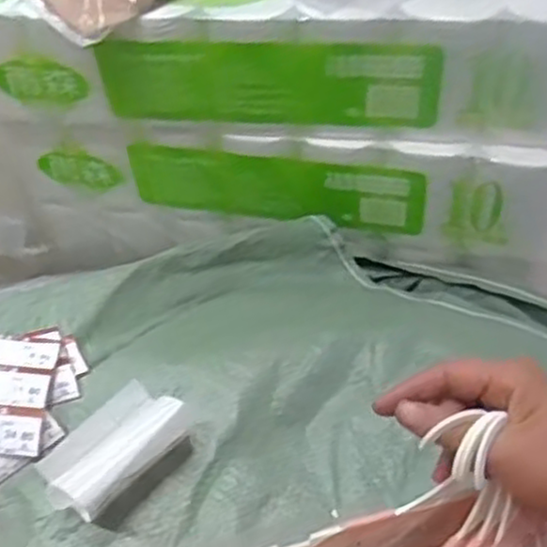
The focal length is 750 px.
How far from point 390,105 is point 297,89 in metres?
0.097

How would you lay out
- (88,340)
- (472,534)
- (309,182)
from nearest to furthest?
1. (472,534)
2. (88,340)
3. (309,182)

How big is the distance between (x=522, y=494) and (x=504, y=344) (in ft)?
1.282

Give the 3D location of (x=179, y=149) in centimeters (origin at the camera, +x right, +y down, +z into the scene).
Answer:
(-10.6, -13.6, 87.9)

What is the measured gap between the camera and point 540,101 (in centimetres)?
76.8

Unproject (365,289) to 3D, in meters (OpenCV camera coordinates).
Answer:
(0.099, 0.019, 0.821)

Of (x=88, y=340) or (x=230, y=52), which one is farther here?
(x=230, y=52)

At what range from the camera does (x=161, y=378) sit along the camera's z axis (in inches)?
24.71

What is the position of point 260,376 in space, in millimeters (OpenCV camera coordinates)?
(-11, 88, 632)

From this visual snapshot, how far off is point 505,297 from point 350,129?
0.827 ft

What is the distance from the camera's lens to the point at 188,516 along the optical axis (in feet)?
1.841

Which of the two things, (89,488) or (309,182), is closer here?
(89,488)

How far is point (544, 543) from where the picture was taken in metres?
0.409

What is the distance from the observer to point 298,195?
2.840 ft

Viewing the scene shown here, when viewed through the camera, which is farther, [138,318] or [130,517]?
[138,318]

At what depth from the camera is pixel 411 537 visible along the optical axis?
0.442 m

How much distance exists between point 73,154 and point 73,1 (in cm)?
20.8

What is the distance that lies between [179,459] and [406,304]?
325 millimetres

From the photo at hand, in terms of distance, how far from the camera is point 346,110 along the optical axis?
809 mm

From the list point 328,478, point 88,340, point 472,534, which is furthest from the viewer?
point 88,340

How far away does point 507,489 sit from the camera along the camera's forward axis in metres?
0.382

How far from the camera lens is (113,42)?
30.56 inches

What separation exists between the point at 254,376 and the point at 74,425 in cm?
15.3
